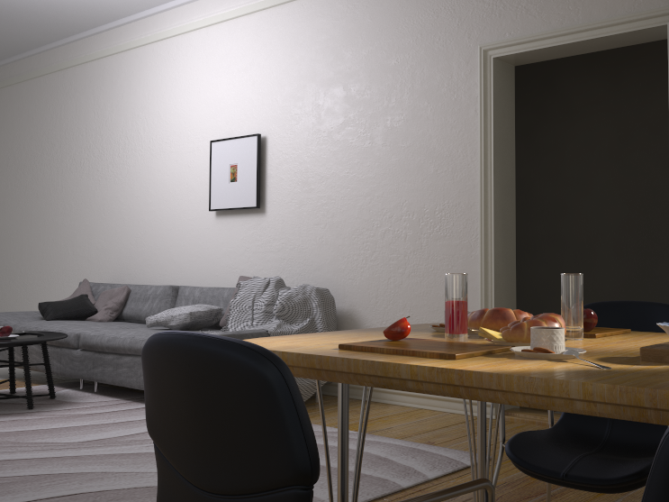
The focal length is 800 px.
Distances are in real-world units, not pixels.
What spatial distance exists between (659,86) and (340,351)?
696cm

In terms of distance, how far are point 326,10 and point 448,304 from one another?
180 inches

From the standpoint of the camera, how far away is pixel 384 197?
5365 mm

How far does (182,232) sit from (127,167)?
41.2 inches

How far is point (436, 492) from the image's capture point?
1.14 metres

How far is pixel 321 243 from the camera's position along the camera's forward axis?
18.8 feet

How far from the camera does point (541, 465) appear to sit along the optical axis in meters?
1.98

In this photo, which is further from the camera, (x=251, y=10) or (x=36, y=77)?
(x=36, y=77)

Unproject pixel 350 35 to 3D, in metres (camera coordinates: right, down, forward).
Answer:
(0.11, -1.52, 5.59)

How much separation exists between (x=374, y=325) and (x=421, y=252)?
0.63 meters

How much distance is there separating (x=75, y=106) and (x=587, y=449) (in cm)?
701

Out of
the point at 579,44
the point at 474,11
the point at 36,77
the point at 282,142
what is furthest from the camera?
the point at 36,77

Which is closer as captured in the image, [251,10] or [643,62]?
[251,10]

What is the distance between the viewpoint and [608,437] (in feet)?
7.32

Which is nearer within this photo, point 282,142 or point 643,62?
point 282,142

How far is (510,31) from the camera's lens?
15.5ft

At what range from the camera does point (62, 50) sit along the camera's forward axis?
822 cm

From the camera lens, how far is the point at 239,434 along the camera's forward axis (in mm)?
1072

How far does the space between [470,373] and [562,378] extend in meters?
0.14

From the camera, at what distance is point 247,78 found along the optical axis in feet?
20.7

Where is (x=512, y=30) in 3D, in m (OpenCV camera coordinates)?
(1.07, -1.33, 4.73)

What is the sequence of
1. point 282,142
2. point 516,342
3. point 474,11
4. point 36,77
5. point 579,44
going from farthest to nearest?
point 36,77 > point 282,142 > point 474,11 > point 579,44 > point 516,342

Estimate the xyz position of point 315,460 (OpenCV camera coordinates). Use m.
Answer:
(-0.02, 0.27, 1.02)
